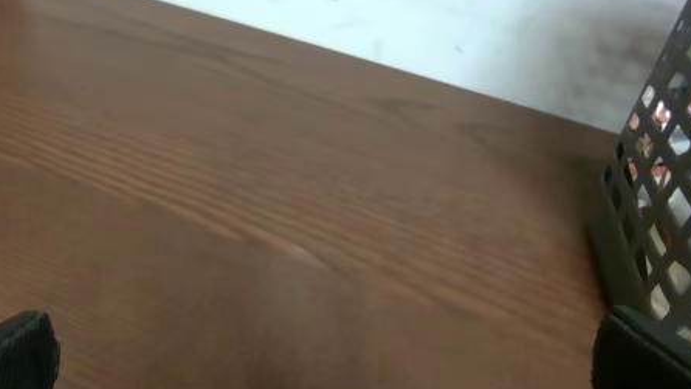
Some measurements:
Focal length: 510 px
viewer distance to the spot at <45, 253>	0.282 meters
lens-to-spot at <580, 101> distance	0.593 meters
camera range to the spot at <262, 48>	0.564 meters
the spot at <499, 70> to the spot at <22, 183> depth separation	0.270 meters
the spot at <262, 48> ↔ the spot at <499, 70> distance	0.273 meters
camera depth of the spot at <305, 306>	0.304 meters
